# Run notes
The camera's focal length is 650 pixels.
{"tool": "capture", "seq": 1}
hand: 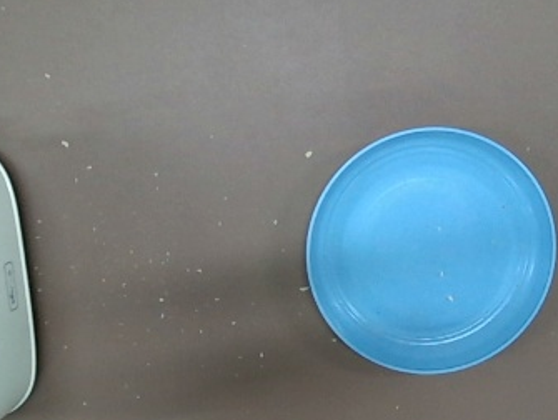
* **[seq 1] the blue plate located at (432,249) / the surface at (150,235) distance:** 9.1 inches
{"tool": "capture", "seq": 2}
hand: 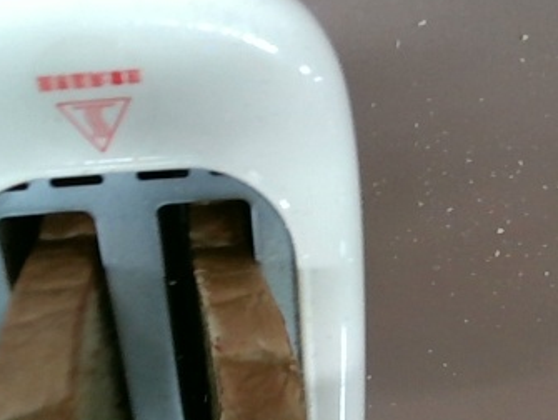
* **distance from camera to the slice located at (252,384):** 5.3 inches
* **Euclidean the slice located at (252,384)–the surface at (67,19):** 3.6 inches
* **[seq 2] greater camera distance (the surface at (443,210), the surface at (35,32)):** the surface at (443,210)
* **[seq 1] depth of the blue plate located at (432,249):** 20.6 inches
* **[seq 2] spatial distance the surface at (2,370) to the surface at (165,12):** 3.5 inches
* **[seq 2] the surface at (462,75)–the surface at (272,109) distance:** 7.8 inches
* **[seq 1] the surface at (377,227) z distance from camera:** 20.6 inches
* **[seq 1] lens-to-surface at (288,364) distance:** 21.4 inches
